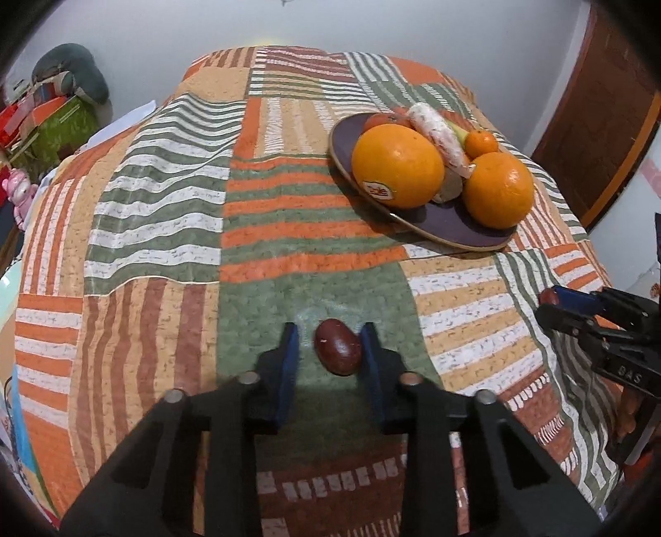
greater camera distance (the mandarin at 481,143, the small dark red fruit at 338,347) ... the mandarin
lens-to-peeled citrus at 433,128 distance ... 15.7 cm
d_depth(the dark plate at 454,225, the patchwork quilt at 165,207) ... 3.5 cm
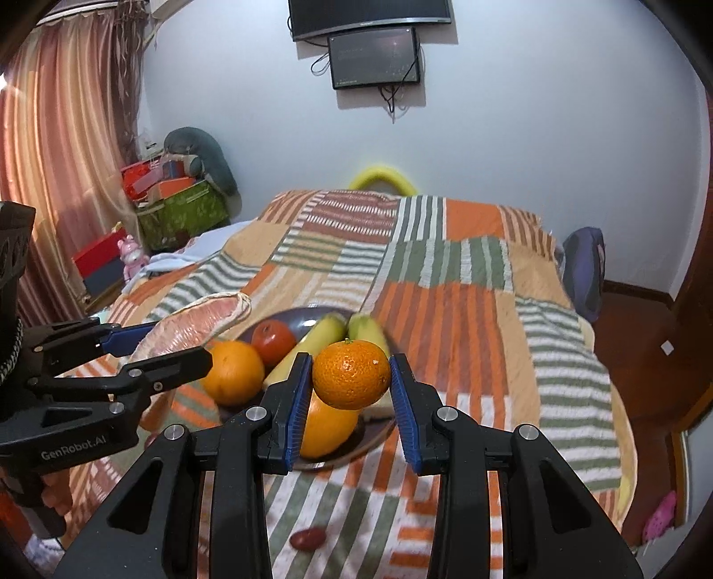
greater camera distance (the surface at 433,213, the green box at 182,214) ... the green box at 182,214
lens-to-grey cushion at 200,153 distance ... 127.7 cm
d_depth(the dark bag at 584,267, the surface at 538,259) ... 49.0 cm
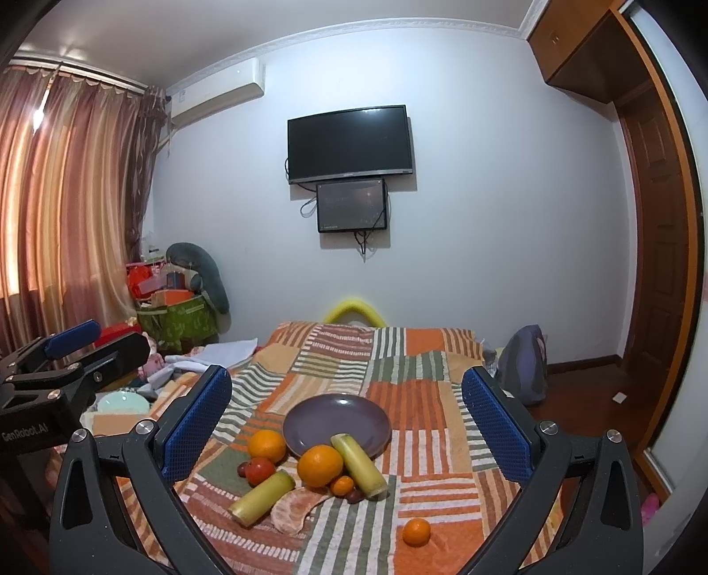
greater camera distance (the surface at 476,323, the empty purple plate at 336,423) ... the surface at 476,323
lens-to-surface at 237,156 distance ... 162.2 cm
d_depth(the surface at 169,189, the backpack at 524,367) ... 54.8 cm
